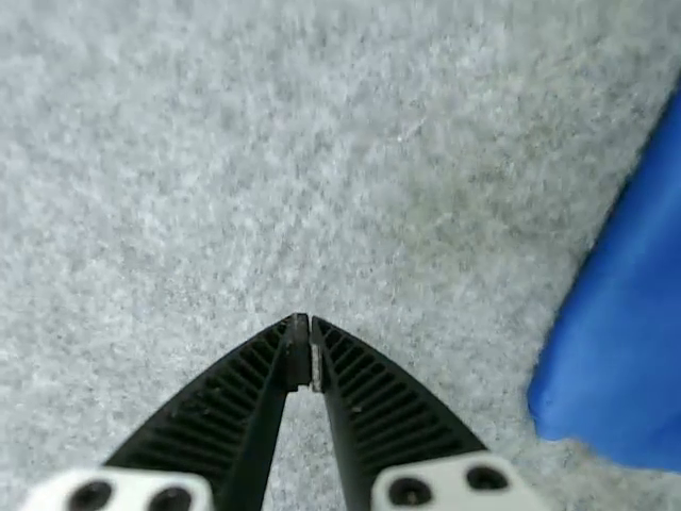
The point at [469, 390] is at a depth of 7.4 in.
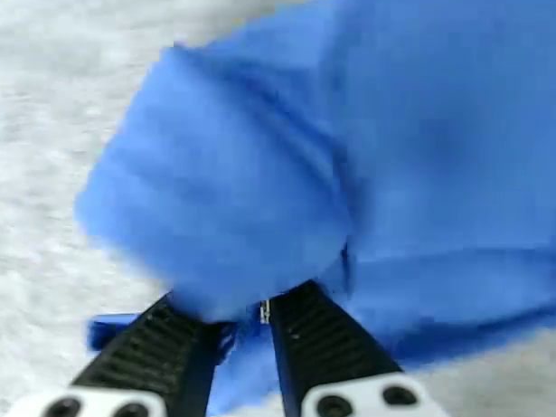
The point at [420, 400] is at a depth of 2.9 in.
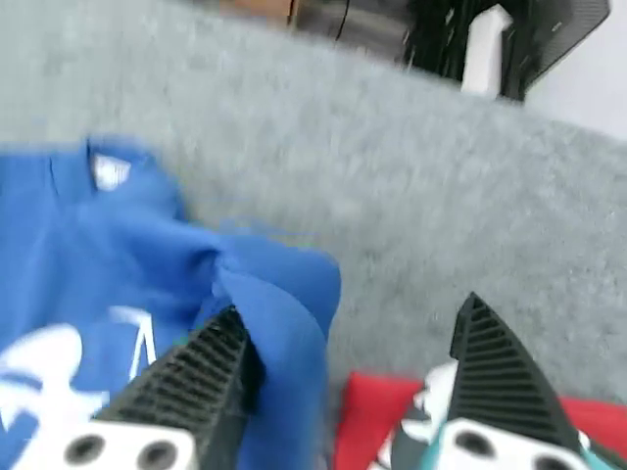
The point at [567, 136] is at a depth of 11.5 in.
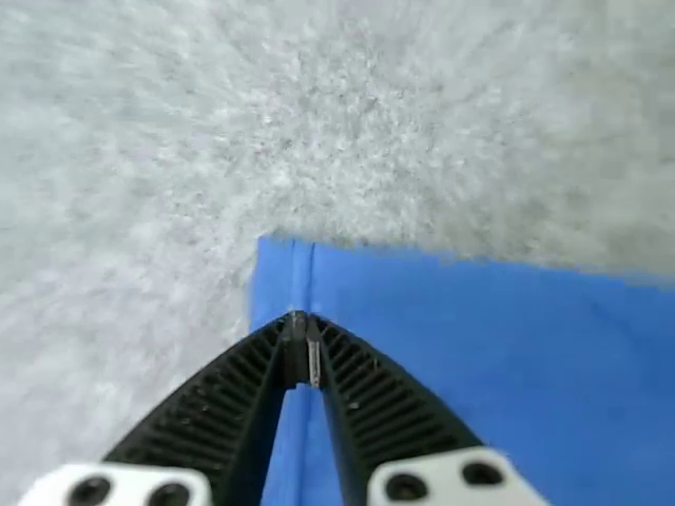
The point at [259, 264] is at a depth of 5.8 in.
